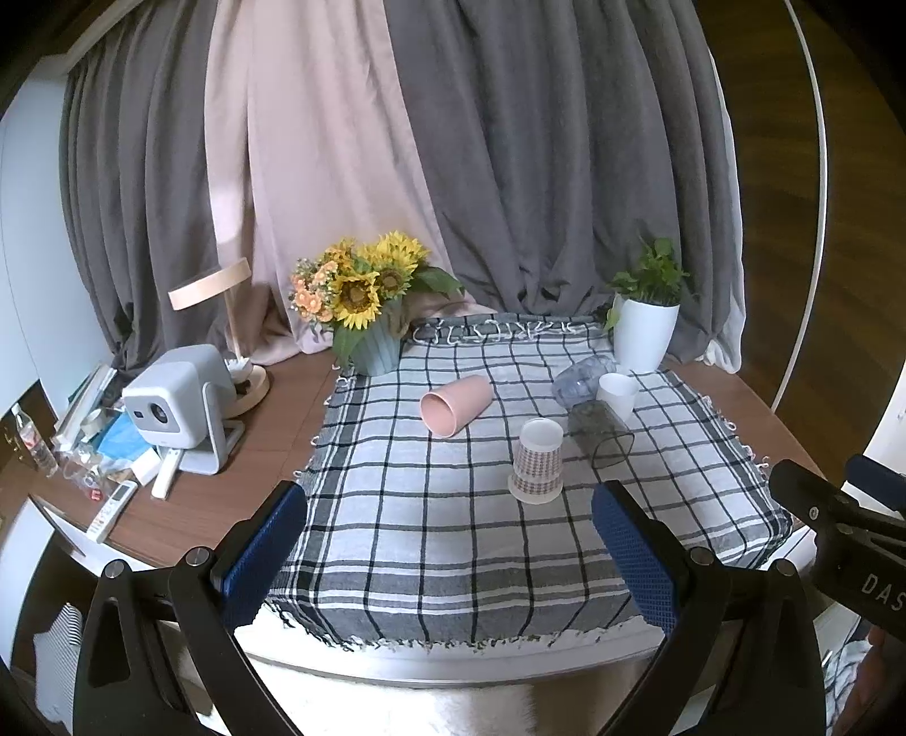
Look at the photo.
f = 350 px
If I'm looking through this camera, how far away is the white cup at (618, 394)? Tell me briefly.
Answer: Approximately 49.9 cm.
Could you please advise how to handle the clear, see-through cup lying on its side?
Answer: Grip it gently; it may be fragile.
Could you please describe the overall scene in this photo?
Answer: A wooden surface partly covered by a fringed cloth stands in front of long curtains, with several cups, some flowers and a potted plant on it. Electronics and assorted small items are gathered on the left. Dark gripper arms with blue pads reach in from the bottom of the view.
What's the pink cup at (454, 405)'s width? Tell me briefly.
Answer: About 6.7 cm.
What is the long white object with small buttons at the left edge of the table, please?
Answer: A remote control.
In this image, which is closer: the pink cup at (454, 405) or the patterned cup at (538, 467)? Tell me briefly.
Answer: The patterned cup, by the look of it.
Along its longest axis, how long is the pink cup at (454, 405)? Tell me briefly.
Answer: My estimate is 12.3 cm.
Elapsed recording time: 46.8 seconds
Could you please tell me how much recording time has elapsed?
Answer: The elapsed recording time is 46.8 seconds.
